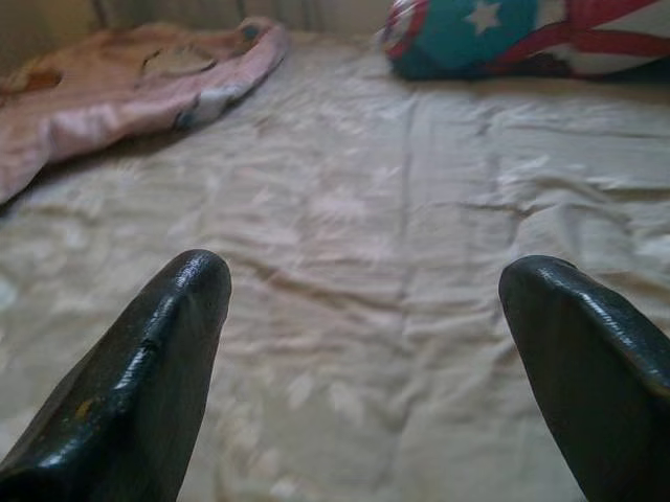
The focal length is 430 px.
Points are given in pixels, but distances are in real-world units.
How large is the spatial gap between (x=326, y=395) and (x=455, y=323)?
0.15 metres

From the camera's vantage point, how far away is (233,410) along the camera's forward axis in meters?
0.35

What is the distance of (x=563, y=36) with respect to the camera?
868mm

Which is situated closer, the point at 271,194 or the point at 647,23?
the point at 271,194

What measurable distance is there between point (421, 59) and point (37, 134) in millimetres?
747

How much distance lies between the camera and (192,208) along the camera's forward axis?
1.922 feet

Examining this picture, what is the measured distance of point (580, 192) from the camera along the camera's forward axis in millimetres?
585

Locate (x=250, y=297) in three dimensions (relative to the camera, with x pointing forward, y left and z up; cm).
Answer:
(45.0, 8.9, -4.8)

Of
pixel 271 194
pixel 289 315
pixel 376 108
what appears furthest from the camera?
pixel 376 108

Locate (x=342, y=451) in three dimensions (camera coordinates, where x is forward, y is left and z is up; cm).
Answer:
(31.9, -0.7, -15.2)

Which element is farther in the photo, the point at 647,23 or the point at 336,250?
the point at 647,23

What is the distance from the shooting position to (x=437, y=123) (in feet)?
2.54

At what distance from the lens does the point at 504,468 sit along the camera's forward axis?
30.6 centimetres

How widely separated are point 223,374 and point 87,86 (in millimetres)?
819

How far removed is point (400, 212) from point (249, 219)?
0.20 meters

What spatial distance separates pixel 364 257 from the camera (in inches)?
19.54

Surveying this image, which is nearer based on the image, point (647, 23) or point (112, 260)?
point (112, 260)

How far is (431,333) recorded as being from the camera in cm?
40.6

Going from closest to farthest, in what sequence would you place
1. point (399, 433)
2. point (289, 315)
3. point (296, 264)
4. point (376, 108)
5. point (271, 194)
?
1. point (399, 433)
2. point (289, 315)
3. point (296, 264)
4. point (271, 194)
5. point (376, 108)

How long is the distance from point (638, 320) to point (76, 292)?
51.4 centimetres

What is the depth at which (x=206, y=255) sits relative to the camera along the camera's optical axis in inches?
3.77

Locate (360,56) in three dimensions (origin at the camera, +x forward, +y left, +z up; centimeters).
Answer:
(111.0, -7.3, 52.3)

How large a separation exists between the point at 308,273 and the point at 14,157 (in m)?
0.46
